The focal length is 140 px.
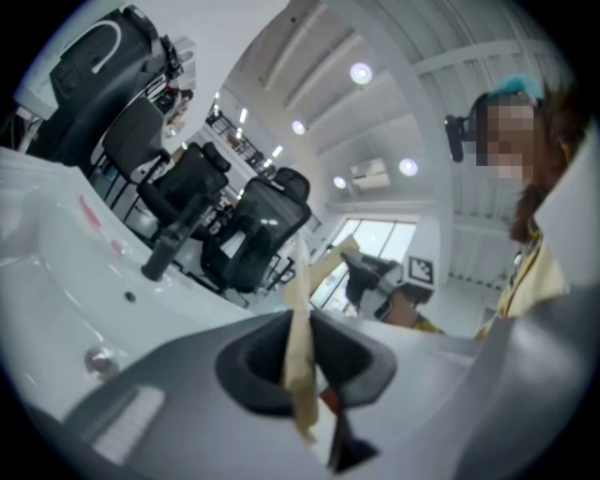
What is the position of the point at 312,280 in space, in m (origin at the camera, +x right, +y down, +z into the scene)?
(0.023, 0.085, 0.286)

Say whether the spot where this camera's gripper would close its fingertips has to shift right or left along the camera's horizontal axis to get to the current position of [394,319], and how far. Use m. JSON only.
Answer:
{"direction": "right", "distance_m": 0.150}

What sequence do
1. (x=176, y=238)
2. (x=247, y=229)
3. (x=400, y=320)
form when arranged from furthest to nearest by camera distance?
(x=247, y=229) > (x=400, y=320) > (x=176, y=238)

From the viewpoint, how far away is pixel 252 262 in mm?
817

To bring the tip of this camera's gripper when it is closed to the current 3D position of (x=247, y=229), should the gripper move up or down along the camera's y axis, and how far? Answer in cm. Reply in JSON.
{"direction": "up", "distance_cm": 11.6}

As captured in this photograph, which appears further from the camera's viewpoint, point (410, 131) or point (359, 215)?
point (359, 215)

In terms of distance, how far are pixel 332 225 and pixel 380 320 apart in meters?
6.377

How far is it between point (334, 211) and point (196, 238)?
22.208 feet

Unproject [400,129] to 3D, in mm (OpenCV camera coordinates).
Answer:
(2984, -3325, 3086)

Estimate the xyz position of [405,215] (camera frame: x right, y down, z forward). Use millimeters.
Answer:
(3620, -865, 4255)

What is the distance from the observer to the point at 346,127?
13.779 ft

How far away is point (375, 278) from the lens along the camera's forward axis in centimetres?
23.6

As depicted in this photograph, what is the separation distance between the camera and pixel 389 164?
4226 mm

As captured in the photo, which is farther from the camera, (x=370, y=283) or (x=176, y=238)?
(x=370, y=283)

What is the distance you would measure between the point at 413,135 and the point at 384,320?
17.357ft

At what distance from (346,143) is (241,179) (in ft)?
13.872

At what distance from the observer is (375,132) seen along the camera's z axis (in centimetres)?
369.4

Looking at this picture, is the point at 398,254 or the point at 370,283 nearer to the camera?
the point at 370,283

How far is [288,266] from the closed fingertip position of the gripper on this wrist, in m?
0.932

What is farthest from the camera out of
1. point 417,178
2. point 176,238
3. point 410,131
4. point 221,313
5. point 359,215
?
point 359,215

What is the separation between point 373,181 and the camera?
475.2 centimetres

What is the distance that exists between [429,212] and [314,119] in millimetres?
5464

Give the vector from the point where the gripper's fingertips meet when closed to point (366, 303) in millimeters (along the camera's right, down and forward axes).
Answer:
(100, 54, 104)

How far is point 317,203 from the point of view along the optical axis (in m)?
6.891

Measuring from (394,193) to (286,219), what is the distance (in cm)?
555.1

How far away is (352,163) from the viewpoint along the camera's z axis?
17.044ft

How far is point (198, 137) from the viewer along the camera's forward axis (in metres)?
3.625
